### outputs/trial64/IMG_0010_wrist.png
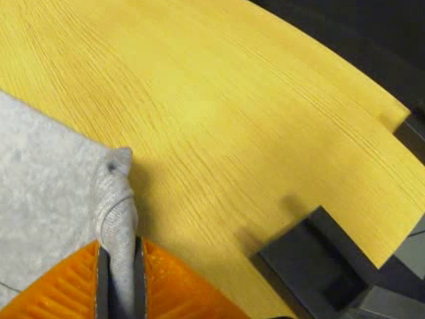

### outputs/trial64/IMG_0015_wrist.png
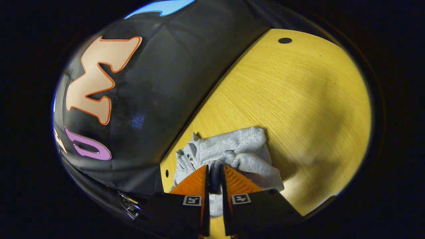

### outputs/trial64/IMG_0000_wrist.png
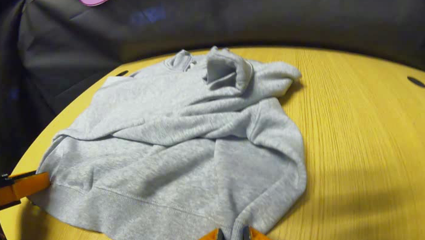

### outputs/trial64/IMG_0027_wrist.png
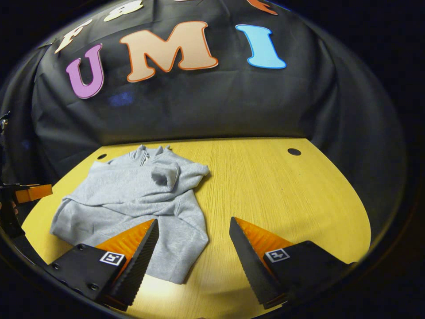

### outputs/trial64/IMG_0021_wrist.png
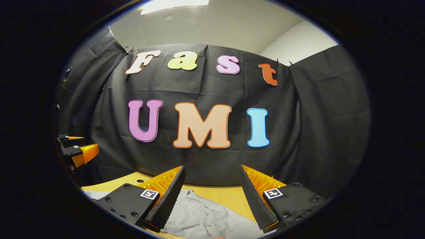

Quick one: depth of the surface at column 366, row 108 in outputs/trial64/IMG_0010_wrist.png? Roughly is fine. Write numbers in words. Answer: Twenty-eight centimetres.
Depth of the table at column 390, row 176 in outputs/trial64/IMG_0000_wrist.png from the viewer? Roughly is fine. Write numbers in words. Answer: Thirteen centimetres.
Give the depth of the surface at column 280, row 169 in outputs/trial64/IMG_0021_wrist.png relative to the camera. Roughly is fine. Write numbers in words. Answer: Sixty-five centimetres.
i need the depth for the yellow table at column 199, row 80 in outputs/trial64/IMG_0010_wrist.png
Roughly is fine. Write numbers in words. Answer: Twenty-eight centimetres.
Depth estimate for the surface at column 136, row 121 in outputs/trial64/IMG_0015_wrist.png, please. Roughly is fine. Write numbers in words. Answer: Thirty-four centimetres.
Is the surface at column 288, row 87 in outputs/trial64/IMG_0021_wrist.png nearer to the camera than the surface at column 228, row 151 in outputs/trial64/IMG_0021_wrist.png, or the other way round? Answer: The surface at column 228, row 151 in outputs/trial64/IMG_0021_wrist.png.
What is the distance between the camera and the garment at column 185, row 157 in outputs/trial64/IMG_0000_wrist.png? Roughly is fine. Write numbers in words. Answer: Nineteen centimetres.
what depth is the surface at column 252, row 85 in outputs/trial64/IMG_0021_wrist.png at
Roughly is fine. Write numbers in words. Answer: Seventy-six centimetres.
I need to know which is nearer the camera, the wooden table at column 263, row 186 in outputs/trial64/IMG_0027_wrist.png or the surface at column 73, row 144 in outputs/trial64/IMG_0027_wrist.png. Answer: The wooden table at column 263, row 186 in outputs/trial64/IMG_0027_wrist.png.
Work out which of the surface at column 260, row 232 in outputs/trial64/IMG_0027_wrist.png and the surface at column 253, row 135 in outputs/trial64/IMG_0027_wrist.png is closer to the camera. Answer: The surface at column 260, row 232 in outputs/trial64/IMG_0027_wrist.png.
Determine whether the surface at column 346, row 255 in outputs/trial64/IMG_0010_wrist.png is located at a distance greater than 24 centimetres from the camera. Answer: No.
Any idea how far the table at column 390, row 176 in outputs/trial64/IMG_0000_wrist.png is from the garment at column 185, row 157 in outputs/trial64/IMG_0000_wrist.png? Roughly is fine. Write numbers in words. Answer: Twenty-two centimetres.
